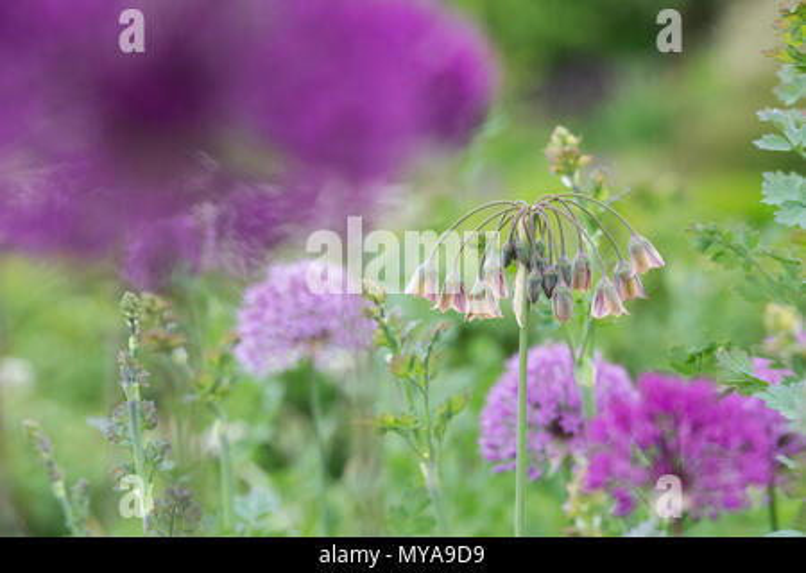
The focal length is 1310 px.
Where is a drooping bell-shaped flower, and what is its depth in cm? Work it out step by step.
Location: (495, 276)
Opposite edges: (488, 251), (502, 298)
Size in pixels = sqrt((502 - 488)^2 + (298 - 251)^2) = 49 px
Physical size ≈ 2.1 cm
Distance from the camera = focal length * physical size / size in pixels = 1310 * 2.1 / 49 = 56.1 cm
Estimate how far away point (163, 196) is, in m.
0.395
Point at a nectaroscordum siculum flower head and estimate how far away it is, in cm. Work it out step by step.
Location: (540, 258)
Opposite edges: (412, 274), (656, 249)
Size in pixels = sqrt((656 - 412)^2 + (274 - 249)^2) = 245 px
Physical size ≈ 11.0 cm
Distance from the camera = focal length * physical size / size in pixels = 1310 * 11.0 / 245 = 58.8 cm
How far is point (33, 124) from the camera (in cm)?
38.3
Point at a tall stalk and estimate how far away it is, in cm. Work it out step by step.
Location: (522, 427)
Opposite edges: (520, 536), (525, 290)
Size in pixels = sqrt((525 - 520)^2 + (536 - 290)^2) = 246 px
Physical size ≈ 11.4 cm
Distance from the camera = focal length * physical size / size in pixels = 1310 * 11.4 / 246 = 60.7 cm
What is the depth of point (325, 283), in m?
0.727
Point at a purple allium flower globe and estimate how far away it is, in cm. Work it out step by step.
Location: (681, 446)
Opposite edges: (590, 441), (774, 450)
Size in pixels = sqrt((774 - 590)^2 + (450 - 441)^2) = 184 px
Physical size ≈ 9.3 cm
Distance from the camera = focal length * physical size / size in pixels = 1310 * 9.3 / 184 = 66.2 cm
